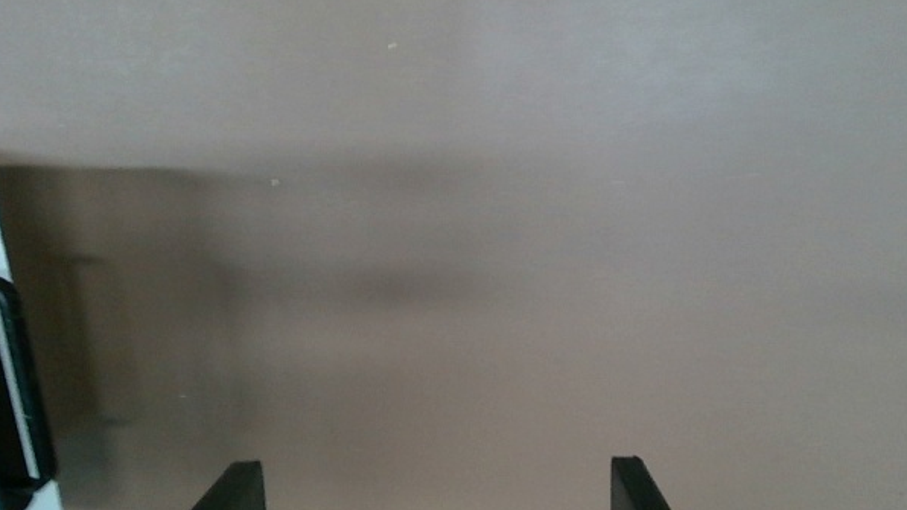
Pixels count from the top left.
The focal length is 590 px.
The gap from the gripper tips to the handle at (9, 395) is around 0.399 m.
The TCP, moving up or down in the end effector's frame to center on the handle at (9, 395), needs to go 0.067 m down.
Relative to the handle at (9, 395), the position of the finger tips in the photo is lower.
